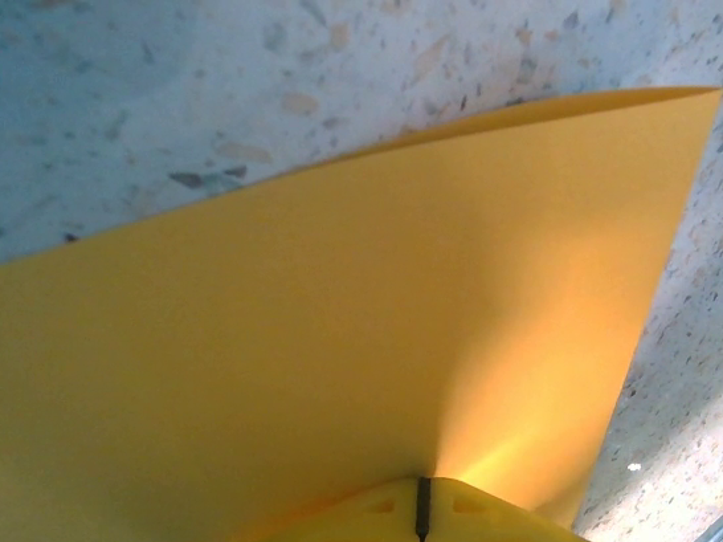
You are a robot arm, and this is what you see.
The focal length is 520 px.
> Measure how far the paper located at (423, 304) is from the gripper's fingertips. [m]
About 0.044 m straight-line.
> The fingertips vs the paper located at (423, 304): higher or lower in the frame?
In the frame, the fingertips appear lower than the paper located at (423, 304).
